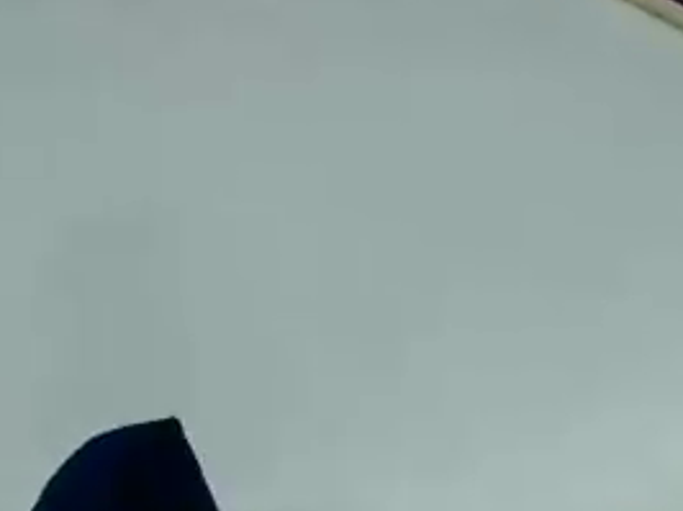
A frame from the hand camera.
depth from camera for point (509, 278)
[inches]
8.7 inches
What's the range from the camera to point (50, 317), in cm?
18.5 centimetres
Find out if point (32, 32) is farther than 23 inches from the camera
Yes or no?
no
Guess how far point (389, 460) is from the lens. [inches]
6.4 inches
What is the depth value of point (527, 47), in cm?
39.9 centimetres
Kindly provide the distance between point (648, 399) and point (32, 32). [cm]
48.9 centimetres
